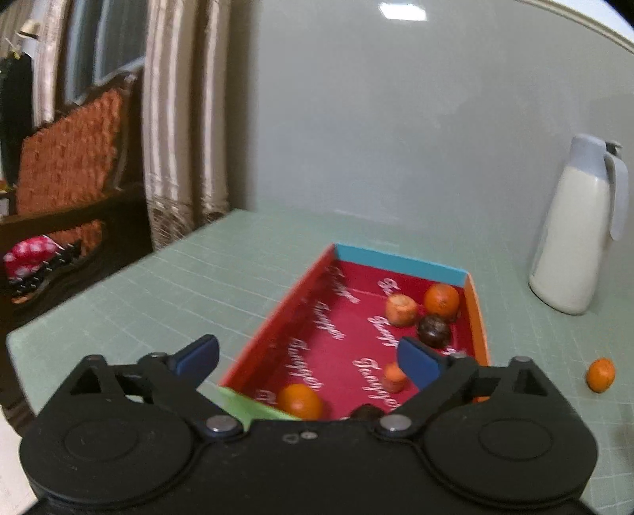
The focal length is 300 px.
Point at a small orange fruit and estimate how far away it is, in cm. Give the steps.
Location: (401, 308)
Edge pixels: (385, 310), (417, 310)
Apparent span = 417 - 385 = 32 px
Real span ≈ 3.4 cm
Depth = focal length × real span / apparent span = 300 × 3.4 / 32 = 31.9 cm
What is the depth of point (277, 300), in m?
0.336
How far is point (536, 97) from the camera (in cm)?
33.3
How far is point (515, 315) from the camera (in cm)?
32.6
